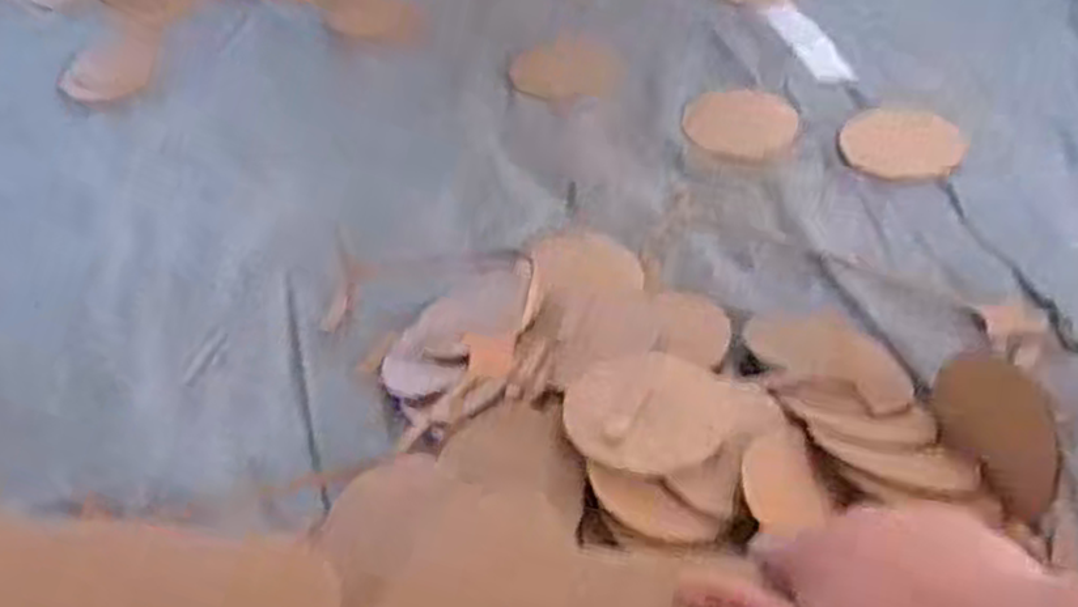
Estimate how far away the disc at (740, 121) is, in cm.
153.2
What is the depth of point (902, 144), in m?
1.41
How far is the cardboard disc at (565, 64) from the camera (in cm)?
168.2
